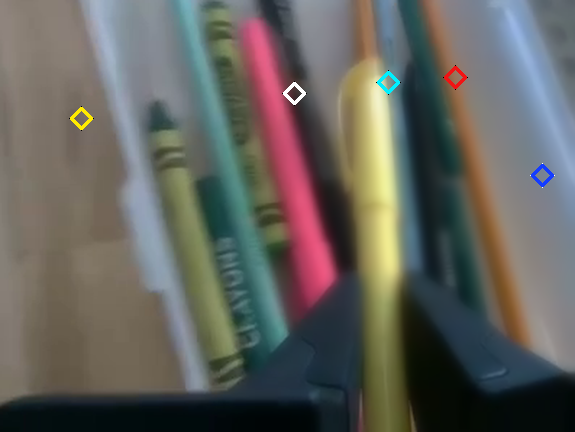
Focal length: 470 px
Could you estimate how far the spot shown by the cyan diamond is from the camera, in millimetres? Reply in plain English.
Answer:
The spot shown by the cyan diamond lies at roughly 161 mm from the camera.
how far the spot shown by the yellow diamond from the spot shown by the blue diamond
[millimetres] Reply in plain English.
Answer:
The estimated distance from the spot shown by the blue diamond to the spot shown by the yellow diamond is 155 mm.
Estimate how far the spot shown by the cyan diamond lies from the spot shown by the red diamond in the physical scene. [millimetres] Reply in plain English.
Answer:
The real-world distance between the spot shown by the red diamond and the spot shown by the cyan diamond is approximately 29 mm.
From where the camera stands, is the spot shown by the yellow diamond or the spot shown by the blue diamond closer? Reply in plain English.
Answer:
Of the spot shown by the yellow diamond and the spot shown by the blue diamond, the shallower in depth is the spot shown by the yellow diamond.
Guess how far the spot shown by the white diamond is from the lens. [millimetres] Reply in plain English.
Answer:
The camera depth at the spot shown by the white diamond is 151 mm.
